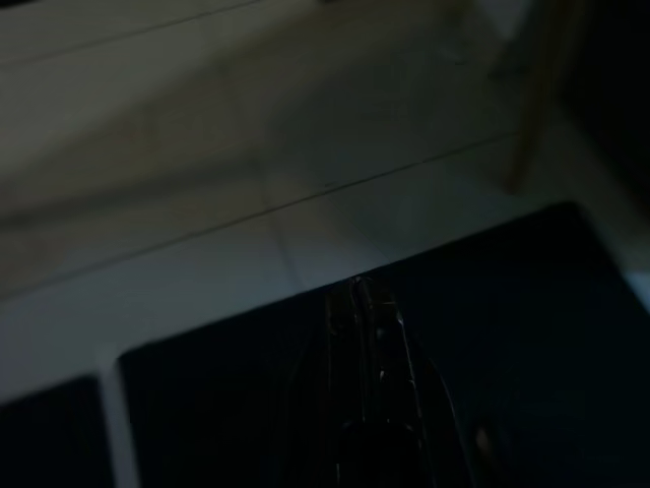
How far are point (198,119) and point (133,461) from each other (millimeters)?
662 millimeters
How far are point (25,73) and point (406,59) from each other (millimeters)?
869 millimeters
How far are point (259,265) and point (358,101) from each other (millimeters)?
431 millimeters
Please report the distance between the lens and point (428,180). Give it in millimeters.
853 millimeters
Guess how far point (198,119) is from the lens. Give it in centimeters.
89.5 centimeters
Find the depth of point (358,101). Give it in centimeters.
92.3 centimeters
